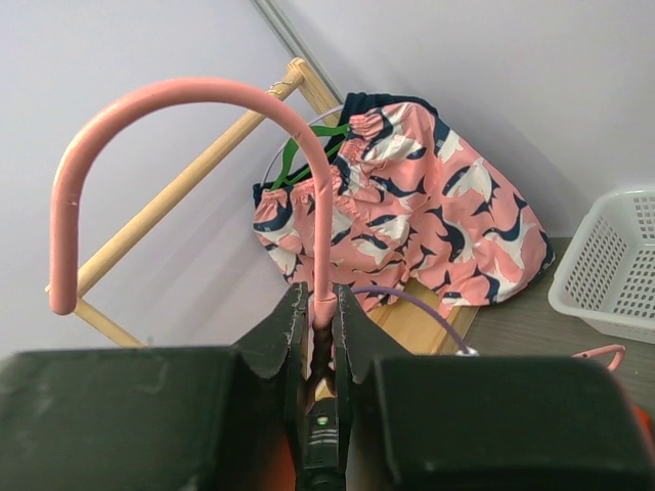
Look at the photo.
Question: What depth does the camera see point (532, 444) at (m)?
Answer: Approx. 0.030 metres

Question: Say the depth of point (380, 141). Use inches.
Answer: Approx. 27.2 inches

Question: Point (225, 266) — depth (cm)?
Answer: Approx. 81.1 centimetres

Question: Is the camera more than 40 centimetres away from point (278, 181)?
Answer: Yes

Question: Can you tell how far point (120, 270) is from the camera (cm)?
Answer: Approx. 70.8 centimetres

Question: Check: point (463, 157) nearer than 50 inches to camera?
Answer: Yes

